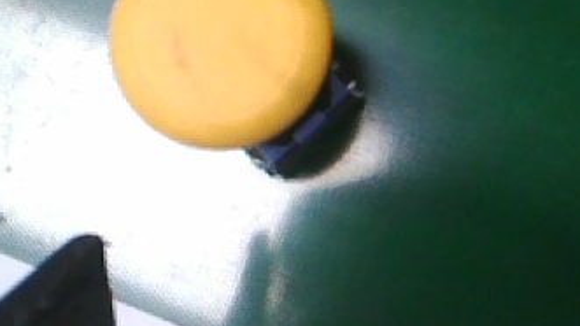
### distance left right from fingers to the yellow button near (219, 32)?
2.4 cm to the left

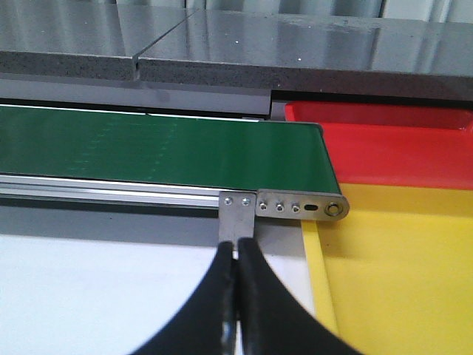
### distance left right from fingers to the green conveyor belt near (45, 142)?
20.3 cm to the left

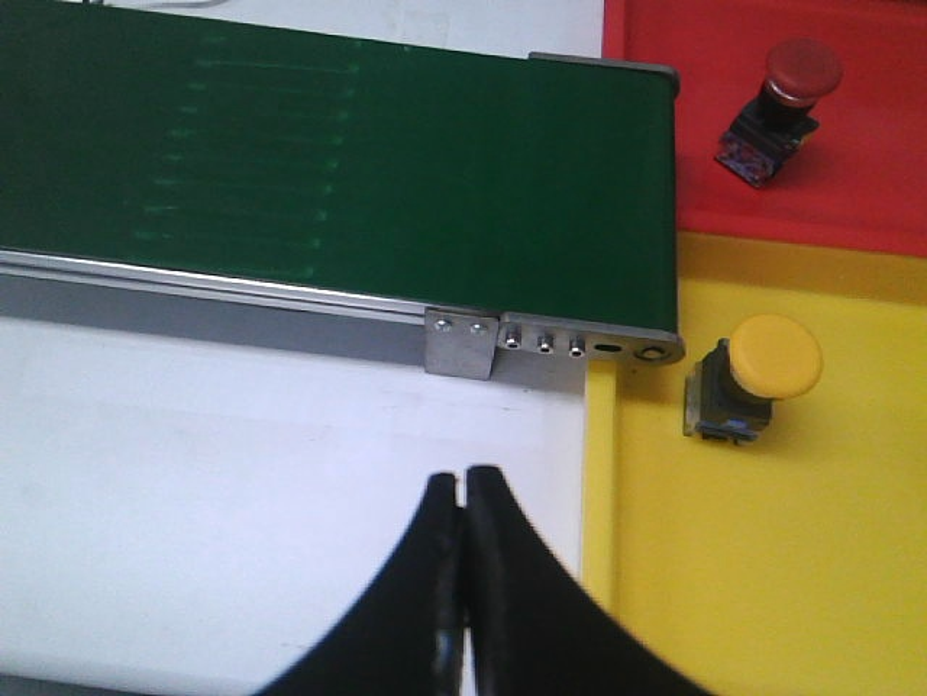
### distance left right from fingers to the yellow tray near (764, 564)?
13.6 cm to the right

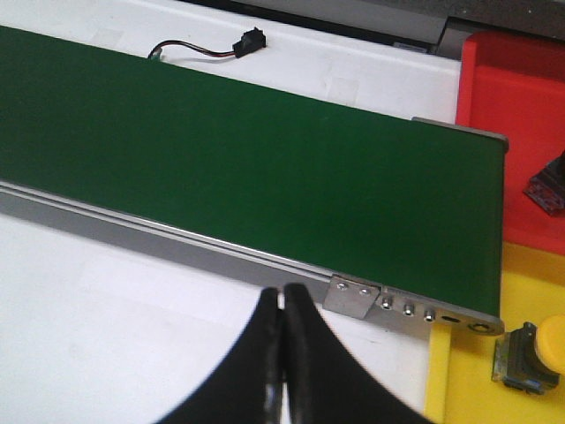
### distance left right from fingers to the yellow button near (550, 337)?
16.1 cm to the right

